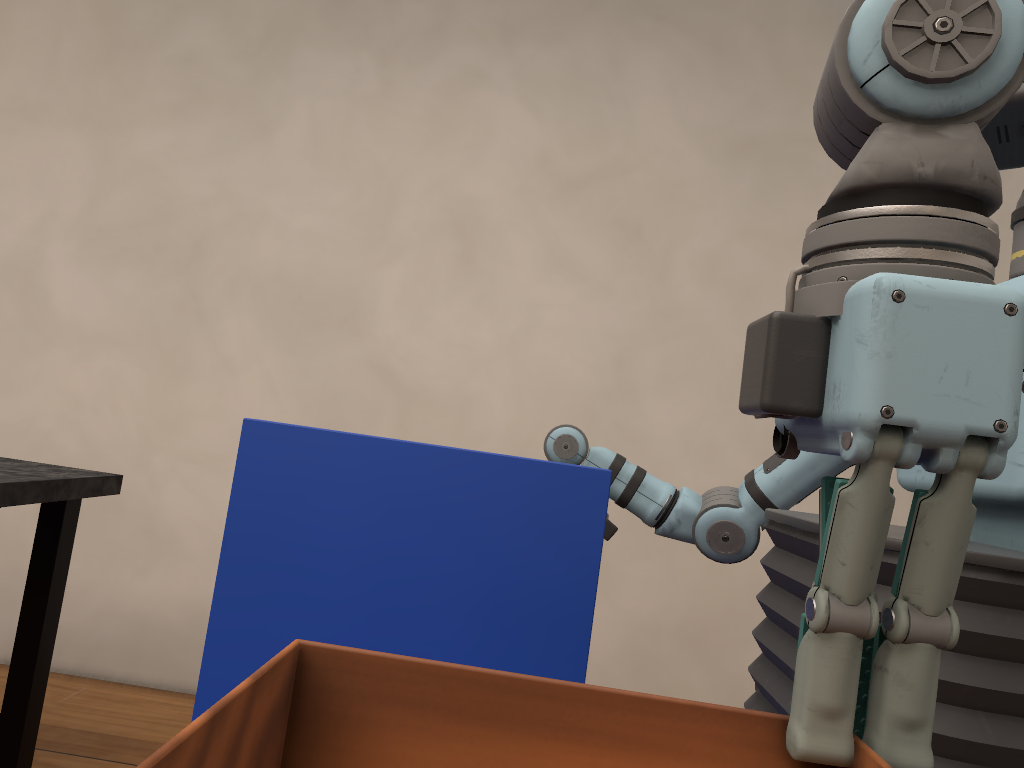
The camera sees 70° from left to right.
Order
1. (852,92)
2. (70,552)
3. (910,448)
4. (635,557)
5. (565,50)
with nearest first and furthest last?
(910,448), (852,92), (70,552), (635,557), (565,50)

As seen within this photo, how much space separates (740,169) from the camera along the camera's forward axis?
7.992 feet

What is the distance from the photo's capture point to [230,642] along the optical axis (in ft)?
2.774

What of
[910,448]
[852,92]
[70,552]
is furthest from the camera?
[70,552]

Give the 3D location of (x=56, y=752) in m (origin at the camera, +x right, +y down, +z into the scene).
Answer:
(-1.156, 0.935, 1.860)

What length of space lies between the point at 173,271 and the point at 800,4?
230.1 centimetres

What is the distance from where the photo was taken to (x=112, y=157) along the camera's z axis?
2509 mm

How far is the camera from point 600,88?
2.476m

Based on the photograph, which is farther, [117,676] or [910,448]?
[117,676]

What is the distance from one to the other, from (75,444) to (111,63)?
4.322 feet

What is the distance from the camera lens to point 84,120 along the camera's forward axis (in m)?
2.524

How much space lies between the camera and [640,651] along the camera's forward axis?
7.583 feet

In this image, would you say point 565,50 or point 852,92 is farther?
point 565,50

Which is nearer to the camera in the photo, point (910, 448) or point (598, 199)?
point (910, 448)

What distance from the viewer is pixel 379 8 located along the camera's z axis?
252.6 cm

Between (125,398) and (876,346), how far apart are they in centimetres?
261.4

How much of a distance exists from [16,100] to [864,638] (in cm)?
312.5

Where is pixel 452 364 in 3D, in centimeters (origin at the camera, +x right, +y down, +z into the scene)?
(-19.6, -6.4, 241.0)

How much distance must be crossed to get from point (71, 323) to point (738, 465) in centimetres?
225.9

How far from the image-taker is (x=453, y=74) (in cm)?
249.7

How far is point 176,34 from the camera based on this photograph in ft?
8.337

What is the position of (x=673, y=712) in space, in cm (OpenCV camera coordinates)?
(5.7, 11.6, 26.0)

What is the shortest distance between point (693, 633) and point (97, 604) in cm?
192.0
